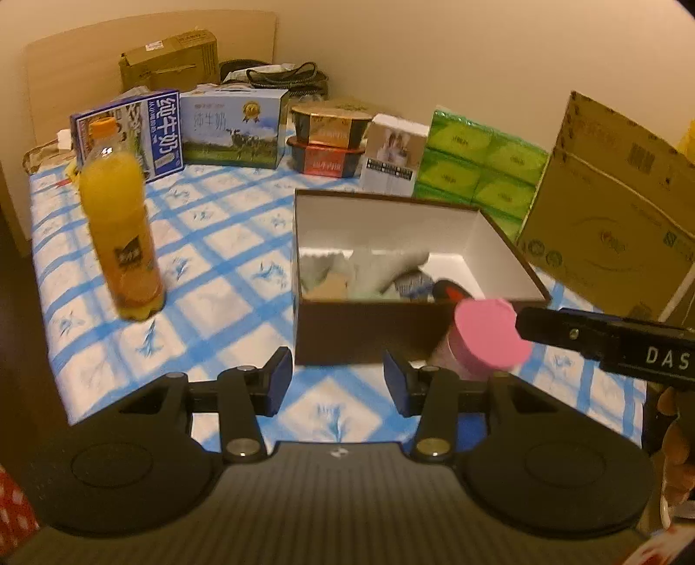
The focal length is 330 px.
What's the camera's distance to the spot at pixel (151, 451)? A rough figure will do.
About 2 inches.
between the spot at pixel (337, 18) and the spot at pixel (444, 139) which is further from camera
The spot at pixel (337, 18).
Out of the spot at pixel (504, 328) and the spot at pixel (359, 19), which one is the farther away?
The spot at pixel (359, 19).
